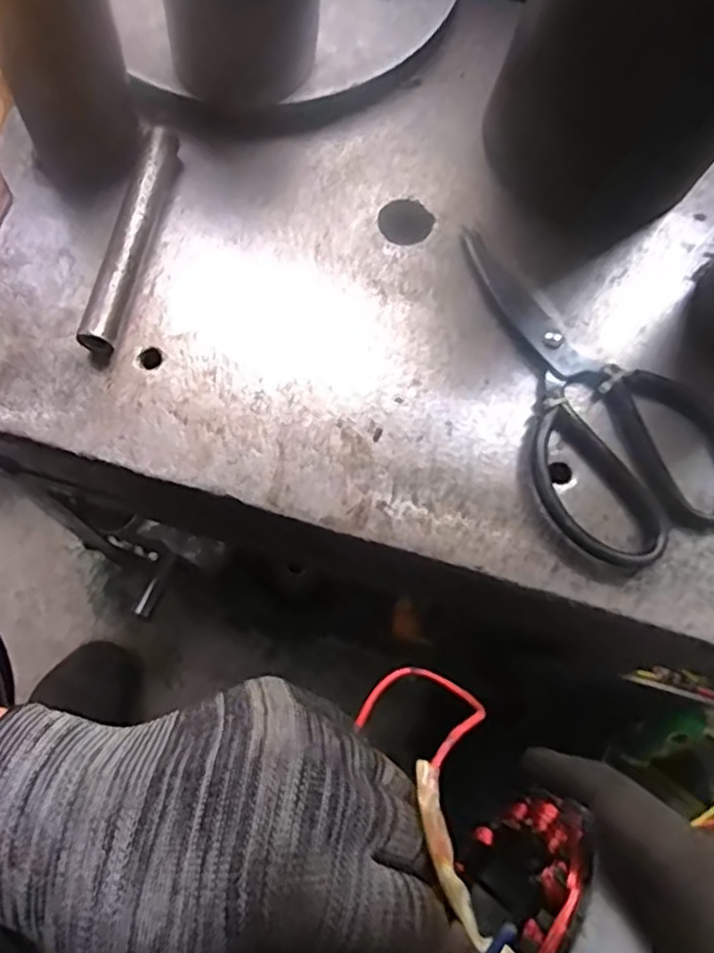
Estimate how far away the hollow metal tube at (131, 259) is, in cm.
39.4
